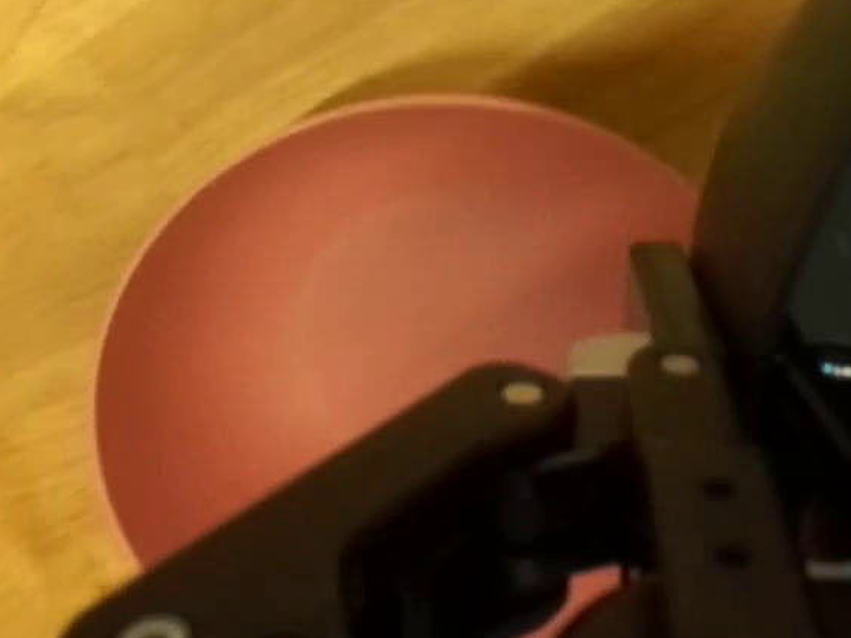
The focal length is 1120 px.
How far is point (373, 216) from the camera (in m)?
0.310
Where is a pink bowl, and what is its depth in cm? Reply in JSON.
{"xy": [393, 255], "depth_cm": 31.5}
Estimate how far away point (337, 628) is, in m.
0.088
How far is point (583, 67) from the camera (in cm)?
31.6
